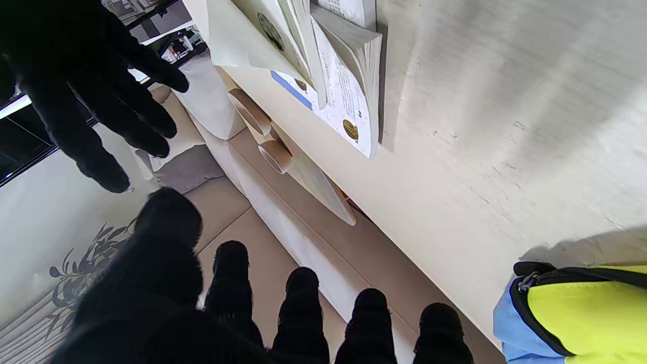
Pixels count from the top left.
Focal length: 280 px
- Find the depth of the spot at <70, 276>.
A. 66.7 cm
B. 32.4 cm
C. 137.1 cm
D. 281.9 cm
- A.
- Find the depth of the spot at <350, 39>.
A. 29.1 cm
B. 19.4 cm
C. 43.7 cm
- B.
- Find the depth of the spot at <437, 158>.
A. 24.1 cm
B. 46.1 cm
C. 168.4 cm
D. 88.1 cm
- A.
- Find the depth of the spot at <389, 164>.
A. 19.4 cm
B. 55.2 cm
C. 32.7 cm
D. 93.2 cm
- C.
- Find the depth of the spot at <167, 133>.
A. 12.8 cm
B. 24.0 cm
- B.
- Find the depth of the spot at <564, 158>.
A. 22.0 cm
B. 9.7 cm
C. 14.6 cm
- C.
